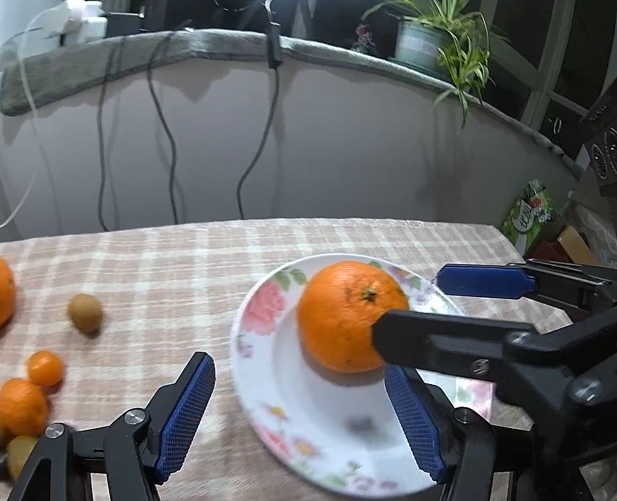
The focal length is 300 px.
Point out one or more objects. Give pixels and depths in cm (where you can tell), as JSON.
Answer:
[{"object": "small brown fruit", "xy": [84, 313], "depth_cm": 15.9}, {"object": "grey ledge", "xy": [189, 52], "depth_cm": 29.8}, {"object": "large orange", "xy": [345, 314], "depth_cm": 16.0}, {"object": "potted plant", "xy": [442, 47]}, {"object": "white flowered plate", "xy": [319, 416], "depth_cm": 15.8}, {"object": "green carton", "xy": [526, 214], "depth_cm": 67.9}]

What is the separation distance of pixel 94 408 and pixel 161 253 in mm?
150

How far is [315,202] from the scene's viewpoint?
1.773ft

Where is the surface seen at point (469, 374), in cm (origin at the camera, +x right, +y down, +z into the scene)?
(4.6, 3.4, 7.0)

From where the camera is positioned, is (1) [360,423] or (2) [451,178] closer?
(1) [360,423]

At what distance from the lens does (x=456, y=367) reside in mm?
73

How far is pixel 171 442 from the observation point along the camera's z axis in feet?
0.214

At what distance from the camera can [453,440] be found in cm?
6.3

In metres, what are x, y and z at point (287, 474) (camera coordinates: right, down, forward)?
(-0.011, 0.122, 0.131)

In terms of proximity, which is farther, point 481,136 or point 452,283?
point 481,136

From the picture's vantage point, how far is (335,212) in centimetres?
57.0

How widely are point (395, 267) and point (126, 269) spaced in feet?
0.751

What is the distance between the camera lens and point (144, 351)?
0.171 metres

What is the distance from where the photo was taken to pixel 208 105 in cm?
37.3

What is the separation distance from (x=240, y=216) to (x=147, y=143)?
0.670 ft

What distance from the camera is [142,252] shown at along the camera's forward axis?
0.795ft

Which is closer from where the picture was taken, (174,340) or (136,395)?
(136,395)

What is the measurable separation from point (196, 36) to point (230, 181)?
0.239 meters
